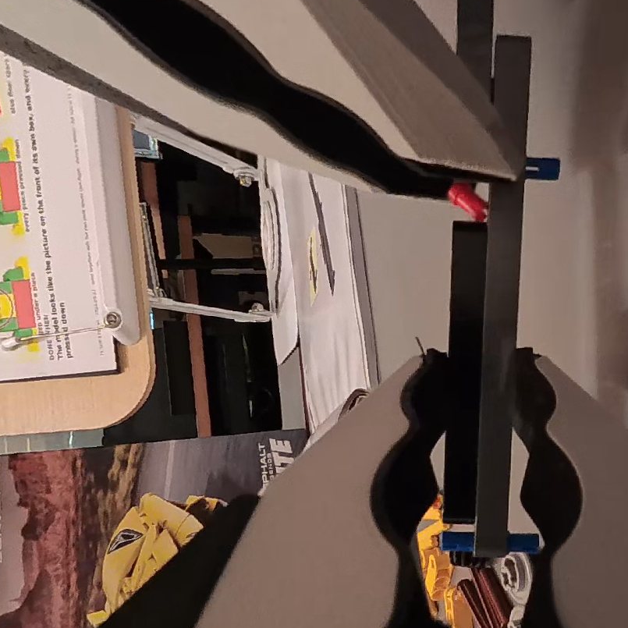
How do the spot at pixel x=590, y=619 and the spot at pixel x=291, y=529 compare, which is closer to the camera?
Answer: the spot at pixel x=590, y=619
How do the spot at pixel x=77, y=523 and the spot at pixel x=260, y=547 compare, which is closer to the camera?
Answer: the spot at pixel x=260, y=547
How do the spot at pixel x=228, y=408 and the spot at pixel x=160, y=598 compare, which is closer to the camera?
Answer: the spot at pixel x=160, y=598
Can you tell how far the spot at pixel x=314, y=601 is from the camera? (Unit: millimeters)
Answer: 76 mm
What distance is there between the spot at pixel x=314, y=601 and the spot at pixel x=228, y=408? (Unit: millimeters)
Answer: 1917 mm
